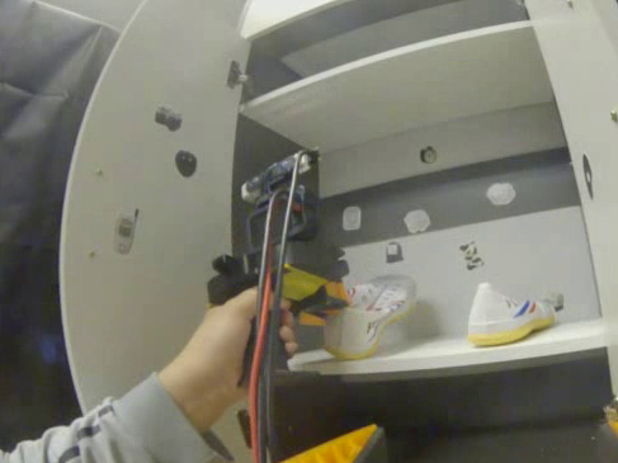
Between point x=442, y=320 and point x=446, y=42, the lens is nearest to point x=446, y=42.
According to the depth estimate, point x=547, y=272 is 61 centimetres from the camera.
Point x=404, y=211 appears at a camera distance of 77 centimetres.
